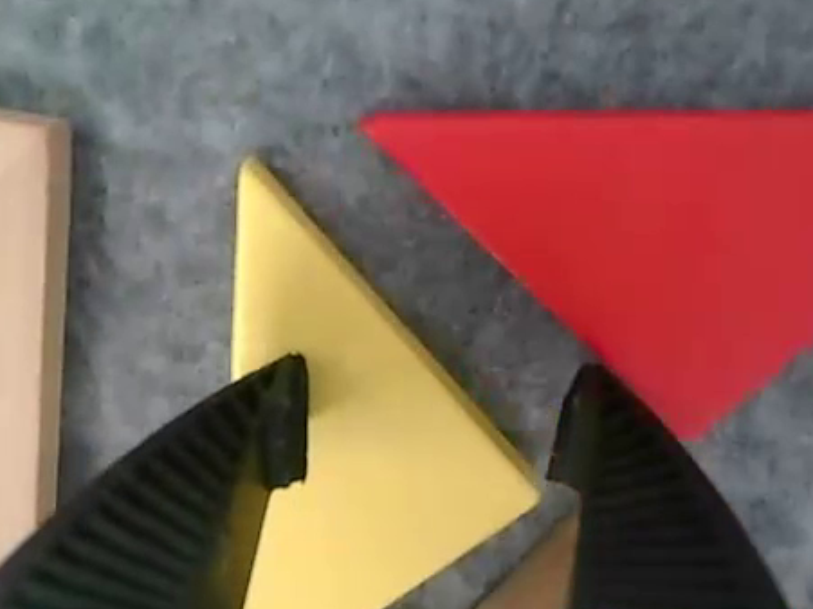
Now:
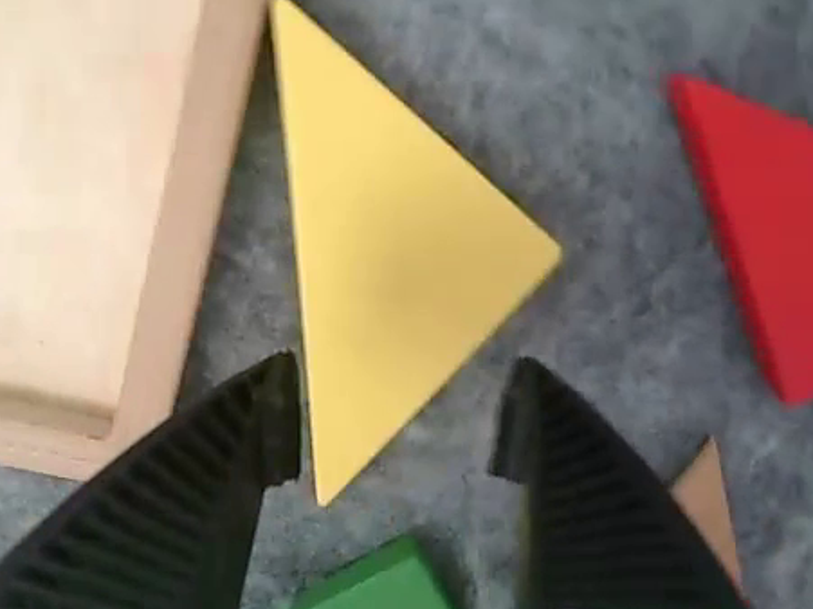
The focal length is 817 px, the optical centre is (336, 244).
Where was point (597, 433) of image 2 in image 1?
on the gripper
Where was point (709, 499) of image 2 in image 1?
hidden
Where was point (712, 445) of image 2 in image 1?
hidden
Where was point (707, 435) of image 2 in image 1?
hidden
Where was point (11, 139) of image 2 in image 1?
out of view
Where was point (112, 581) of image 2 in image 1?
on the gripper
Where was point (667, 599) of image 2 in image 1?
on the gripper
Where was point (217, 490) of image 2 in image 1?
on the gripper
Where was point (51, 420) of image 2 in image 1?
out of view
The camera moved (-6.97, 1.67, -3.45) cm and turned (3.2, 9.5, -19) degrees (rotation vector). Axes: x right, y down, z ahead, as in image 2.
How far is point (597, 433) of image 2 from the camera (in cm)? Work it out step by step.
In image 1: it moves with the camera, so can't triangulate
Depth by eye ≈ 10.7 cm
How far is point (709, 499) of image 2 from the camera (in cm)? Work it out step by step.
In image 1: hidden, so can't triangulate
Depth by eye ≈ 16.9 cm
